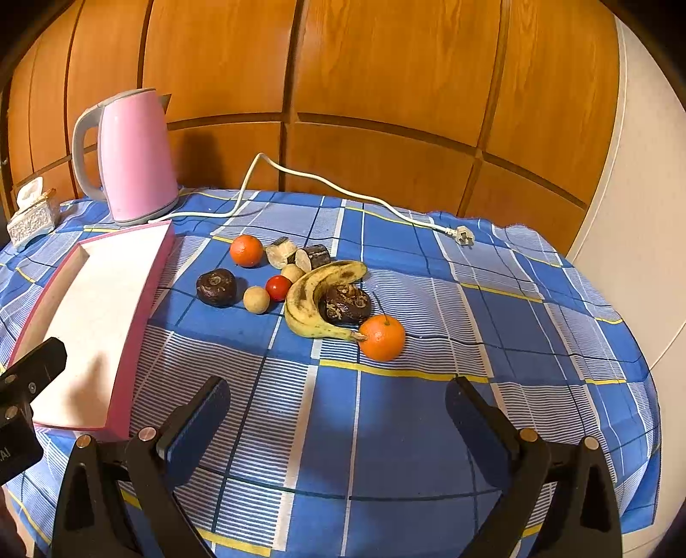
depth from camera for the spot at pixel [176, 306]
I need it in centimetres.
23.1
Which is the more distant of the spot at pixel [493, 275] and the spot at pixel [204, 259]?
spot at pixel [493, 275]
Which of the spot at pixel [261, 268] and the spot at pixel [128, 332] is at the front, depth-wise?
spot at pixel [128, 332]
